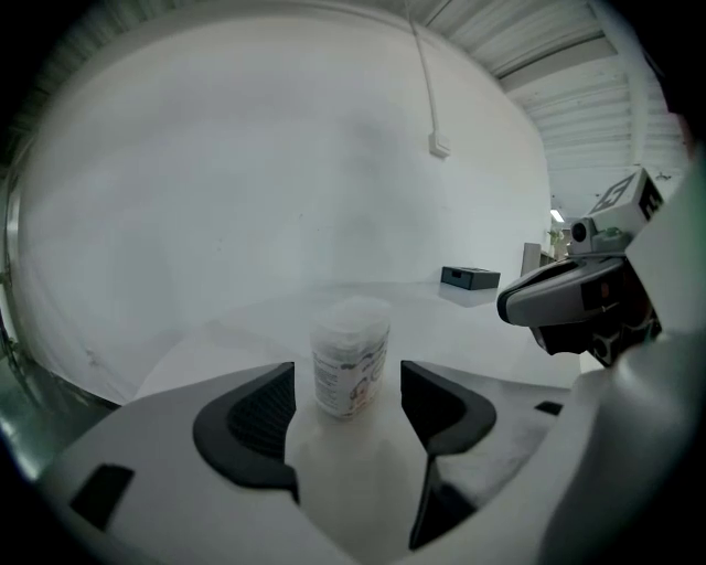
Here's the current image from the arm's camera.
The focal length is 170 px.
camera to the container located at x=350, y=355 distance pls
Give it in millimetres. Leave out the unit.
97
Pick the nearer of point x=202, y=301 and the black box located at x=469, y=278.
point x=202, y=301
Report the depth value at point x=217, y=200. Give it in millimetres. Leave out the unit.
385
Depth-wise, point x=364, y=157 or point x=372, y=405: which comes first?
point x=372, y=405
